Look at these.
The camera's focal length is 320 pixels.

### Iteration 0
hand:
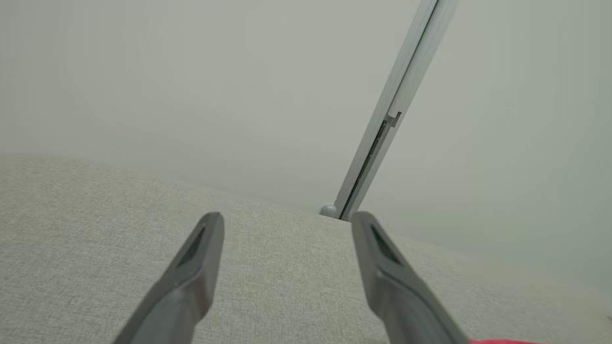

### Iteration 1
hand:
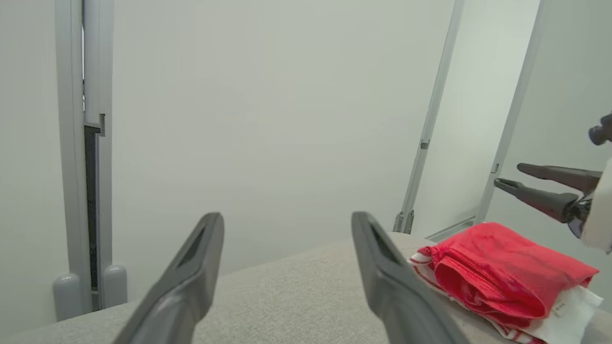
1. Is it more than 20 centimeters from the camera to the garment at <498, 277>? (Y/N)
Y
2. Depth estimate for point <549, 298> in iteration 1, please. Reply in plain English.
Somewhere near 30.8 centimeters.
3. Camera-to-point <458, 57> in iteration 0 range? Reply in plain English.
The camera is 70.2 centimeters from point <458, 57> in iteration 0.
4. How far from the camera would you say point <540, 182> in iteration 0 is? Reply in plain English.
I'd say 83.0 centimeters.
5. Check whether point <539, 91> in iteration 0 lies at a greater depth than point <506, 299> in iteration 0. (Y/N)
Y
